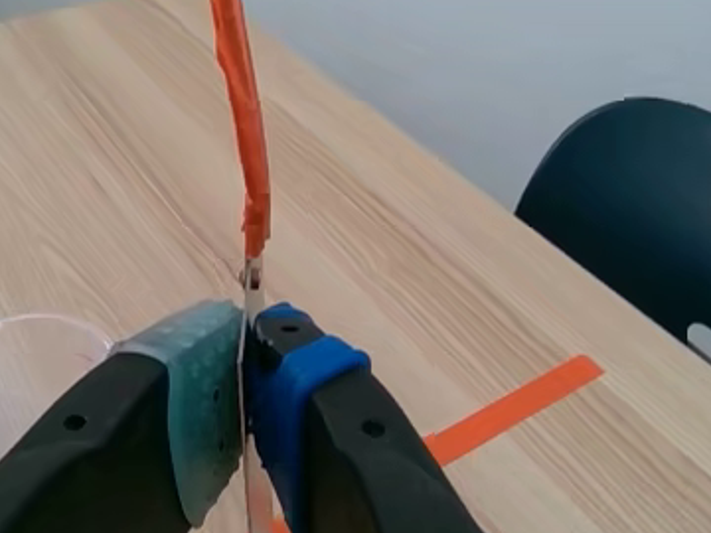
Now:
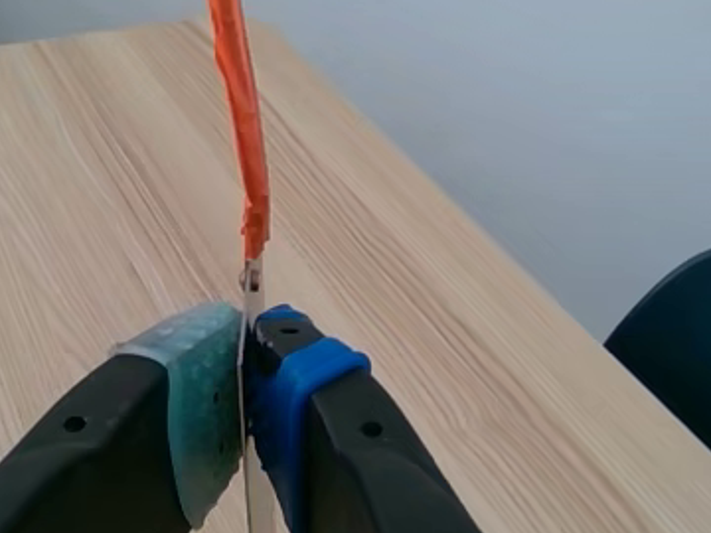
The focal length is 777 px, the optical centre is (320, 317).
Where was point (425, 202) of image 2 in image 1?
[348, 111]
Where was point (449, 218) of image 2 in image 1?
[368, 121]
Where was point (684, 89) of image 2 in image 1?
[596, 4]
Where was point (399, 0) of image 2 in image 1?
out of view
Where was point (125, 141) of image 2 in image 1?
[88, 90]
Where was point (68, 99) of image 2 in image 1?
[38, 63]
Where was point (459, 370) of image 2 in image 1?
[373, 231]
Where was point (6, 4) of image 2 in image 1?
out of view
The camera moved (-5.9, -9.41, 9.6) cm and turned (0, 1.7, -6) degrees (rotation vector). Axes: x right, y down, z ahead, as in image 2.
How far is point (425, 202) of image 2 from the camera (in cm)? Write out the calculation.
Same point in image 1: (348, 111)
Lens distortion: small
Corrected for the turn = (348, 111) rotated by (0, -1.7, 6) degrees = (346, 114)
Shift in y = 114 - 202 = -88 px
Pixels from centre = 114 - 317 = -203 px
Depth = (focal length × move down - pixels from centre × move ahead) / shift = (777 × (-9.41) - (-203) × 9.6) / (-88) = (-7311.57 - (-1948.8)) / (-88) = -5362.77 / (-88) = 60.9 cm
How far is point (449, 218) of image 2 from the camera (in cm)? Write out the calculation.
Same point in image 1: (368, 121)
Lens distortion: small
Corrected for the turn = (368, 121) rotated by (0, -1.7, 6) degrees = (365, 126)
Shift in y = 126 - 218 = -92 px
Pixels from centre = 126 - 317 = -191 px
Depth = (focal length × move down - pixels from centre × move ahead) / shift = (777 × (-9.41) - (-191) × 9.6) / (-92) = (-7311.57 - (-1833.6)) / (-92) = -5477.97 / (-92) = 59.5 cm
